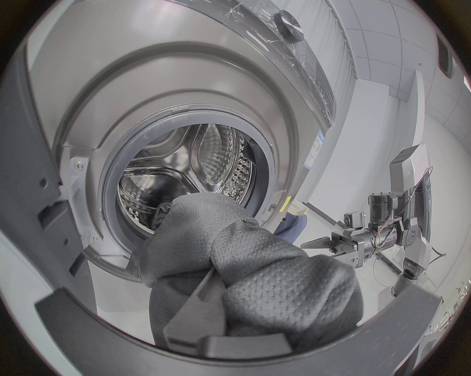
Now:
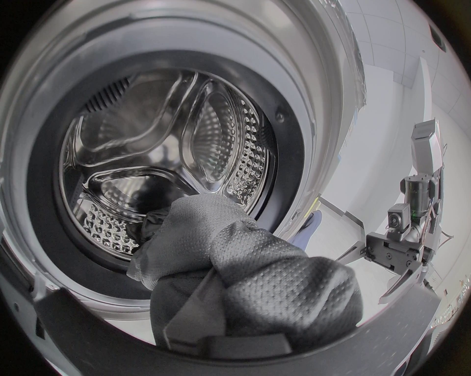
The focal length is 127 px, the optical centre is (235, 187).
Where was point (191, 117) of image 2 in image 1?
[199, 131]
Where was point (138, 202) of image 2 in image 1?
[149, 197]
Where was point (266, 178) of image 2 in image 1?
[251, 180]
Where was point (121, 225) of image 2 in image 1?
[135, 213]
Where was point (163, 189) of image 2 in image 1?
[171, 188]
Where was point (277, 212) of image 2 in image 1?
[257, 203]
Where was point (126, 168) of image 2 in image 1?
[145, 168]
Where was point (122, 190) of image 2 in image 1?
[138, 185]
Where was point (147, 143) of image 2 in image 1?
[165, 149]
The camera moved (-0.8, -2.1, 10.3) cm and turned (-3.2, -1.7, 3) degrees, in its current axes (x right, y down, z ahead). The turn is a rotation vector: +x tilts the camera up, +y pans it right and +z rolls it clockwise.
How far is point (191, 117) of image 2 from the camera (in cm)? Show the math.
Match in image 1: (199, 131)
Lens distortion: too large to triangulate
Depth ≈ 29.6 cm
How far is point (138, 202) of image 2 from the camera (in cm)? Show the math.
Match in image 1: (149, 197)
Lens distortion: too large to triangulate
Depth ≈ 33.3 cm
